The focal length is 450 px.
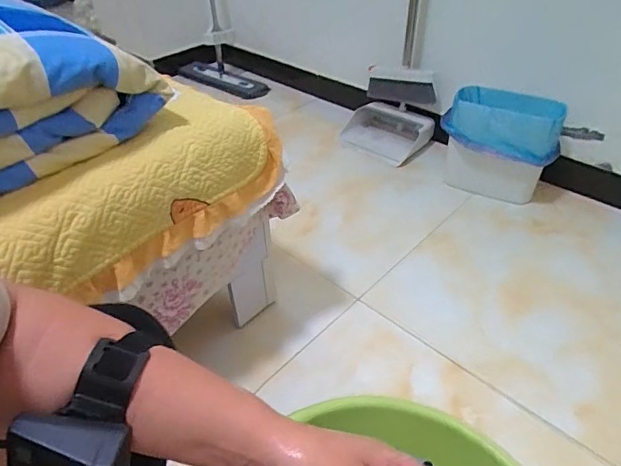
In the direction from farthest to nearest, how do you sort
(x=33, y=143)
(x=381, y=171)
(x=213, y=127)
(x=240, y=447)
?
(x=381, y=171)
(x=213, y=127)
(x=33, y=143)
(x=240, y=447)

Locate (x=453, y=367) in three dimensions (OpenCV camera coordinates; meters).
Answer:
(0.279, 0.262, 0.879)

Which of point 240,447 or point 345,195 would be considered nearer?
point 240,447

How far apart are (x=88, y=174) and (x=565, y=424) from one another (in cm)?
89.8

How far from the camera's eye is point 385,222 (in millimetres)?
1241

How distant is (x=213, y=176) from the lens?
0.69 m

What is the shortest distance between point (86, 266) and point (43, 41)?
0.957 feet

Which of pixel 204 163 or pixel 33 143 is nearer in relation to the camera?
pixel 33 143

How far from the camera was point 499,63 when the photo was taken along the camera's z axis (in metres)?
1.32

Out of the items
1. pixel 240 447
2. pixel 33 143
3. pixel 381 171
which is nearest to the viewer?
pixel 240 447

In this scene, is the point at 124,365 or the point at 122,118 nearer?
the point at 124,365

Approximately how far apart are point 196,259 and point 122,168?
18.4cm

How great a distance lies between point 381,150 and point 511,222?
49.7 centimetres

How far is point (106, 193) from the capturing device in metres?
0.60

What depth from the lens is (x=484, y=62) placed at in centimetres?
133.8

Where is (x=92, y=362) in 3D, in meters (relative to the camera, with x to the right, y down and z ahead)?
(-0.148, 0.088, 0.306)

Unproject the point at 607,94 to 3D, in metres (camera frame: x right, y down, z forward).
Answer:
(0.781, -0.363, 1.183)

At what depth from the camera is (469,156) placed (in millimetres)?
1271

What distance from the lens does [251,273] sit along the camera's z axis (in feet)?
2.93

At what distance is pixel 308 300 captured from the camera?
105.0cm

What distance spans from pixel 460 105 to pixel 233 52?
3.651 ft

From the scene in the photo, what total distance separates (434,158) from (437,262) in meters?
0.40

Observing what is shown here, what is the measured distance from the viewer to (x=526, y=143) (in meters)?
1.20
